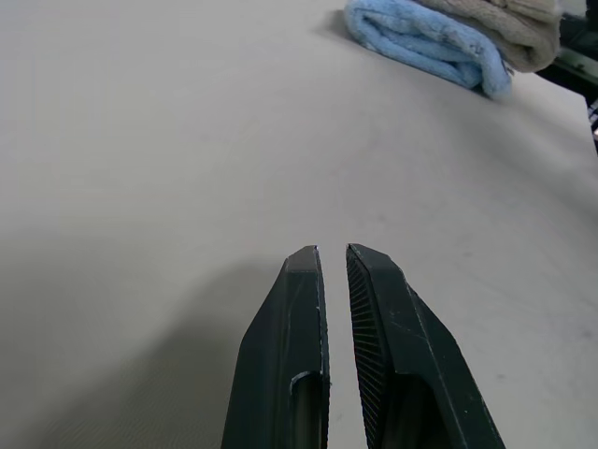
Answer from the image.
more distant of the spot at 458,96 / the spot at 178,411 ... The spot at 458,96
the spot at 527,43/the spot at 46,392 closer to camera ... The spot at 46,392
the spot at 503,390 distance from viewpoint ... 114 mm
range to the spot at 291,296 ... 72 mm
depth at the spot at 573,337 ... 142 mm
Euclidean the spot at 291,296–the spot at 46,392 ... 58 mm
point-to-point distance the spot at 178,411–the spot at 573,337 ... 147 mm
